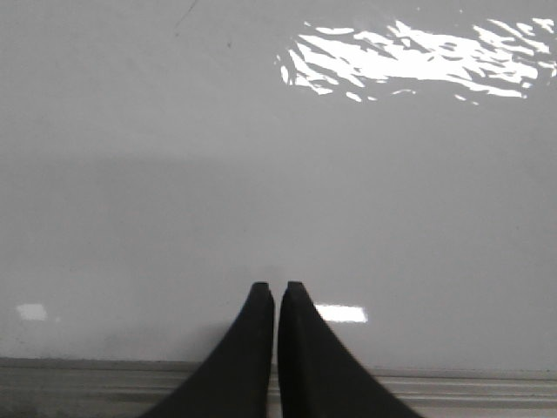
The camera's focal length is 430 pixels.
From the camera, how far is the point at column 325, row 286? Reply in plain English.
I'd estimate 143 millimetres.
From the camera, how far is the point at column 173, row 225? Reply in plain English.
I'd estimate 146 millimetres.
From the camera, how far is the point at column 494, row 173? Reply in plain English.
I'd estimate 155 millimetres.
From the camera, how far is the point at column 425, row 246? Reply in plain English.
I'd estimate 146 millimetres.
From the camera, how far is the point at column 204, row 191? Reply in plain English.
I'd estimate 147 millimetres.
